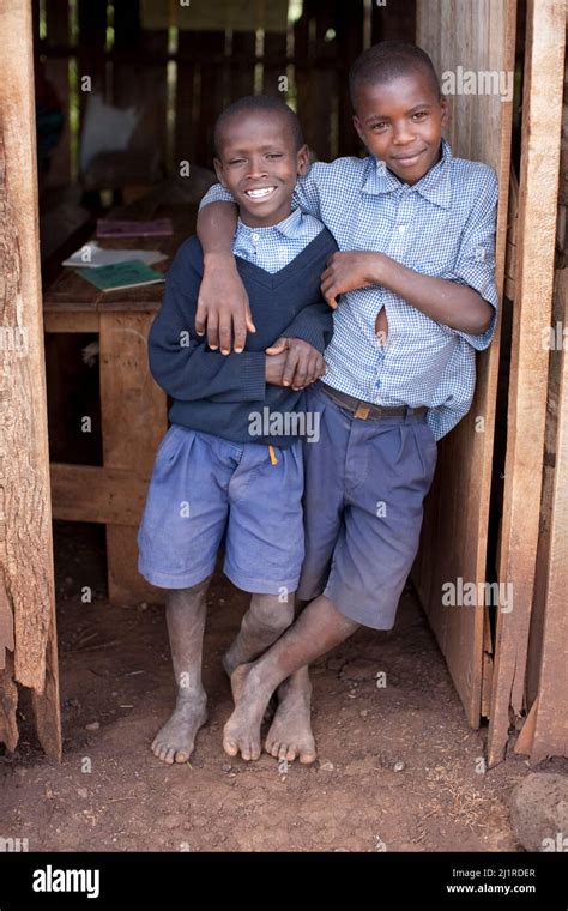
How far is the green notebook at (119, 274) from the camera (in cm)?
418.8
